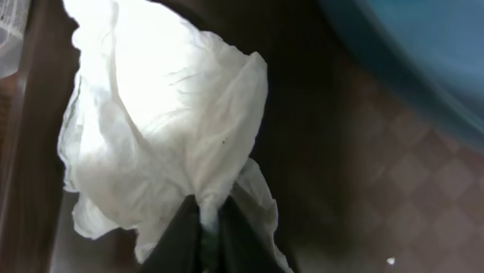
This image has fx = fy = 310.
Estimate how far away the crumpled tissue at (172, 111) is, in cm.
10.5
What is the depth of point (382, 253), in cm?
11.2
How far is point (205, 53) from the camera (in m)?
0.104
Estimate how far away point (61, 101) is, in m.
0.112
